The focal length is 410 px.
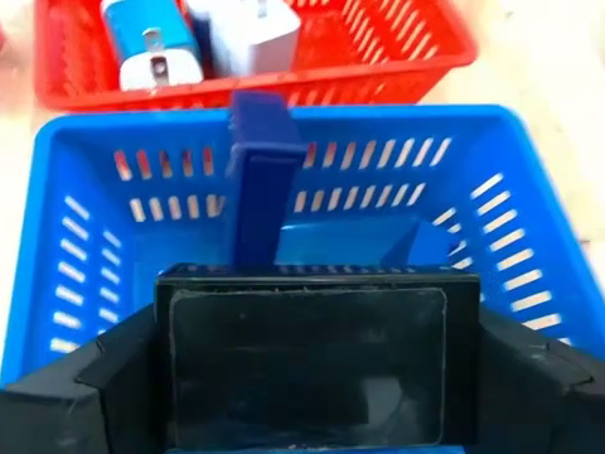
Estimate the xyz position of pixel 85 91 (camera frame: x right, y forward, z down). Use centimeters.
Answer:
(-7.9, 14.3, -4.9)

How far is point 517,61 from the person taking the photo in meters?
0.25

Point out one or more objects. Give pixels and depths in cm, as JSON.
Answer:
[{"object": "dark blue flat timer", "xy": [261, 170], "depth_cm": 9.6}, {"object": "blue slotted plastic basket", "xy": [80, 189], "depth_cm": 12.1}]

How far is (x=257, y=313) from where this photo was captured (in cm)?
7.4

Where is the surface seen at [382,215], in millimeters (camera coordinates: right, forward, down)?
(34, 180, -5)

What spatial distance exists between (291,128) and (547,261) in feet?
0.29

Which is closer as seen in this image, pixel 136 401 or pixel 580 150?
pixel 136 401

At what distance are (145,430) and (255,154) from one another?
0.198ft

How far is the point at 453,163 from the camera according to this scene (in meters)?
0.16

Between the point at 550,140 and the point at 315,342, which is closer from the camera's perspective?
the point at 315,342

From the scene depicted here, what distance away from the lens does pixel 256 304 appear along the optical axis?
0.07 metres

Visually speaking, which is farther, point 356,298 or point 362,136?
point 362,136

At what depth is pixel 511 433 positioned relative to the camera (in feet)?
0.24

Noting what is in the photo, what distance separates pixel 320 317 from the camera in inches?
2.97

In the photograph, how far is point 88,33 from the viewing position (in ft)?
0.56

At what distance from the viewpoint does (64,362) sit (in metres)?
0.06

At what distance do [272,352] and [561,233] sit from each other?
3.80 inches

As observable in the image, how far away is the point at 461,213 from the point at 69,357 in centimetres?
14.1
